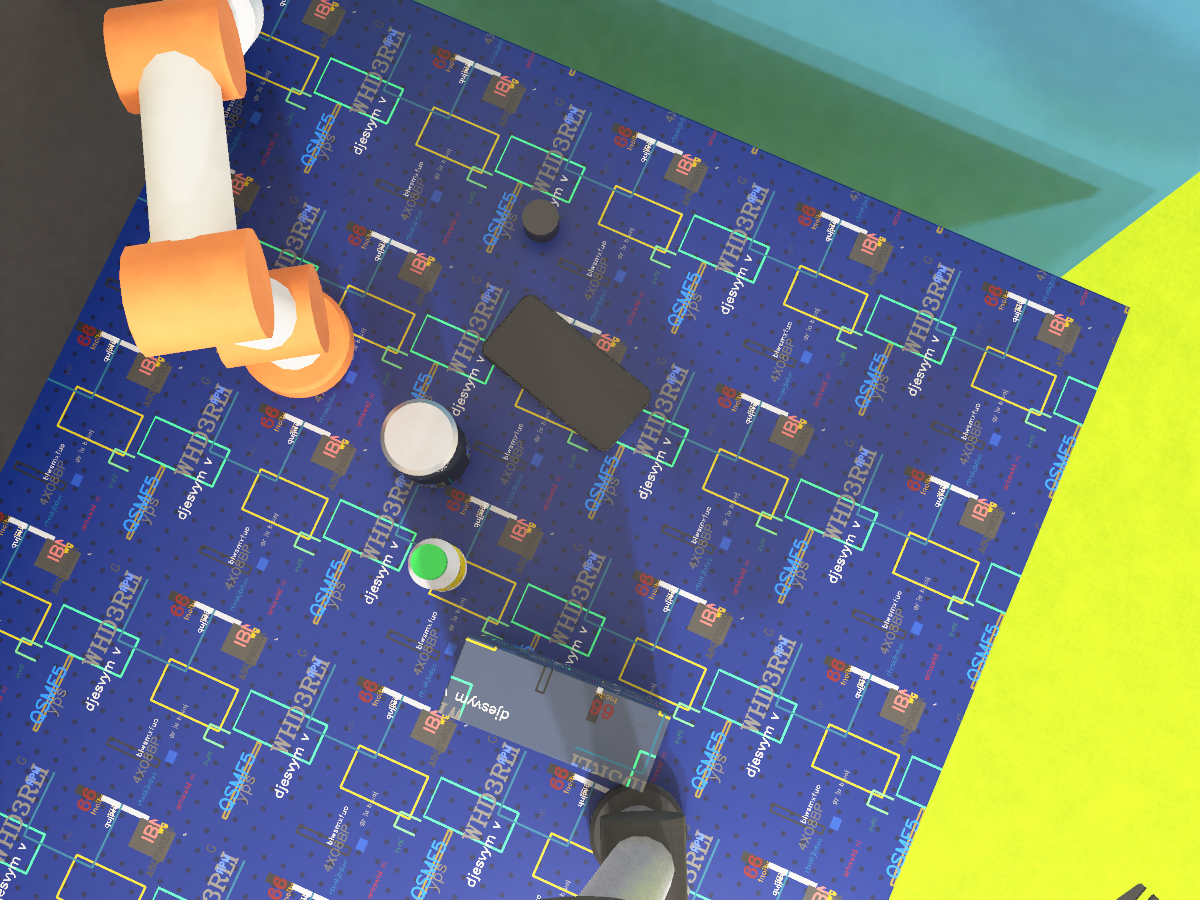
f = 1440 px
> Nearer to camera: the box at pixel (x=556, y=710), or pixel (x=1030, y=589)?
The box at pixel (x=556, y=710) is closer.
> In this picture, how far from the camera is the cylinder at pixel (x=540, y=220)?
Its depth is about 1.34 meters.
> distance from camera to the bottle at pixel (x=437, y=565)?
Somewhere near 1.21 meters.
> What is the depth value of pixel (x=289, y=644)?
Roughly 1.32 meters.
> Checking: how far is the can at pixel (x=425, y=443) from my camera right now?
It's about 1.22 meters away.
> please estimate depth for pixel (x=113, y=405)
Depth: 1.34 meters.
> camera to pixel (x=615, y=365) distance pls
Close to 1.34 meters.
